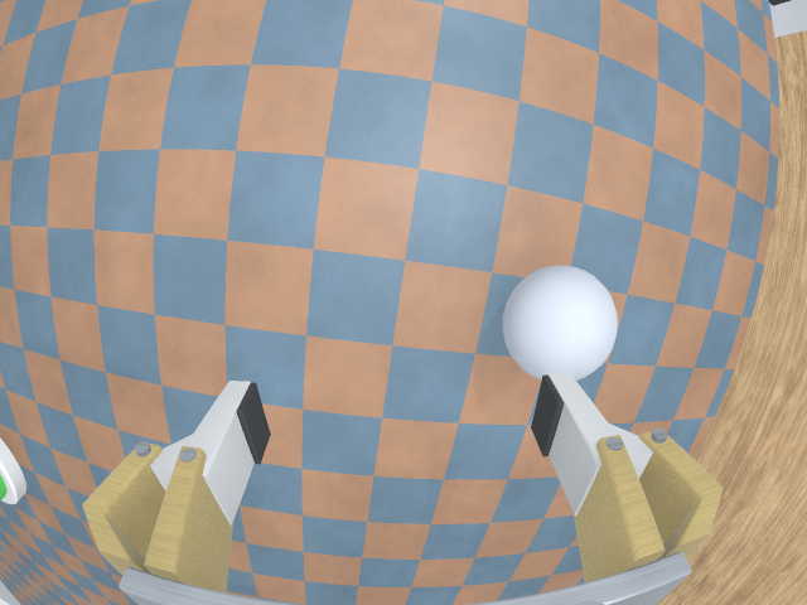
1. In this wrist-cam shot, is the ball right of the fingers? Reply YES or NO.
YES
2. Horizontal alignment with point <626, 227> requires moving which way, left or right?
right
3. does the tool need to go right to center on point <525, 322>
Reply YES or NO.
YES
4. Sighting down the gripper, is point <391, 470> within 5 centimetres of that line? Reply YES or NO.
NO
